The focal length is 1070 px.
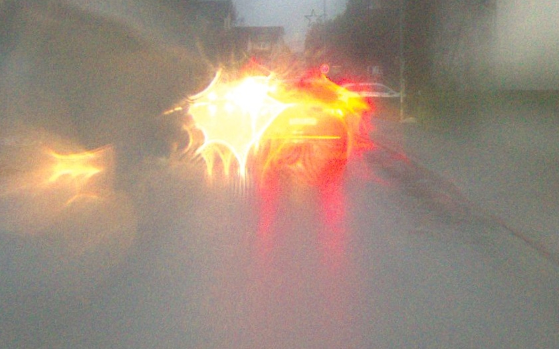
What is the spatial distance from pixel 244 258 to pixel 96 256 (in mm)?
1329

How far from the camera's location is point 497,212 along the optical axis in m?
13.2

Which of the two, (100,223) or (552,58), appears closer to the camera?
(100,223)

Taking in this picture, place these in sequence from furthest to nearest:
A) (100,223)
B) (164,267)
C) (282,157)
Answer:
1. (282,157)
2. (100,223)
3. (164,267)

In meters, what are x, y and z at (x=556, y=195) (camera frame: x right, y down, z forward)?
(3.74, 0.27, 14.32)

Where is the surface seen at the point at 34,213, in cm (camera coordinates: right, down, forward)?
(-301, 44, 1355)

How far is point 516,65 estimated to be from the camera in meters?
41.7

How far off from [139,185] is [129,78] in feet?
191

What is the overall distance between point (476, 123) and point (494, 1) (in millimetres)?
15227

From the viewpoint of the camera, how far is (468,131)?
28.9m

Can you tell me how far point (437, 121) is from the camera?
1336 inches

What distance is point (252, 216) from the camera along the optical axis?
1303 cm

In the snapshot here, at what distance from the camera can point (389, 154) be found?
65.8 feet

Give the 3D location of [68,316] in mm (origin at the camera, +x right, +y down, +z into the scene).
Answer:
(-1415, 900, 7449)

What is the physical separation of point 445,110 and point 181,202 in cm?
1929

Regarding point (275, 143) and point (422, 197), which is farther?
point (275, 143)

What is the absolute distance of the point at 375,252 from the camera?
10189 millimetres

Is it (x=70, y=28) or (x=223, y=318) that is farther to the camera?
(x=70, y=28)

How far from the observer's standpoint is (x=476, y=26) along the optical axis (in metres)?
45.6

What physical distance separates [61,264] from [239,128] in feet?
34.5

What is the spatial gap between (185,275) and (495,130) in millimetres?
17692

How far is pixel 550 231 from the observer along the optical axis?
36.9 ft

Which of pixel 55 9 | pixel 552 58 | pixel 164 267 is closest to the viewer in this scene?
pixel 164 267
